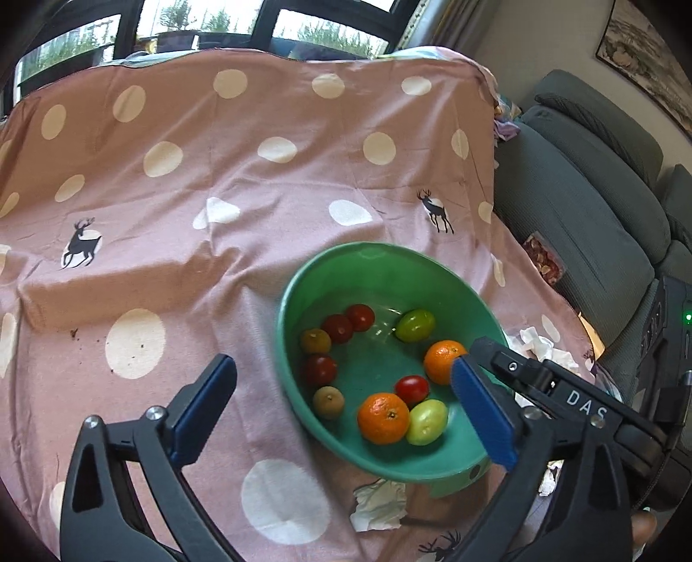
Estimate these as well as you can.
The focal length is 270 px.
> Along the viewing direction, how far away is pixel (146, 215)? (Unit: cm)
25.9 centimeters
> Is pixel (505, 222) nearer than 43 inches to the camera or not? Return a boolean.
true
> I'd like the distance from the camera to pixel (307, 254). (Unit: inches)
10.9 inches
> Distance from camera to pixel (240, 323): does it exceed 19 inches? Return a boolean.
false
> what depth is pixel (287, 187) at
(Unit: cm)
38.0 centimeters
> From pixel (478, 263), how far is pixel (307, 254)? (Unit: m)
0.329 meters
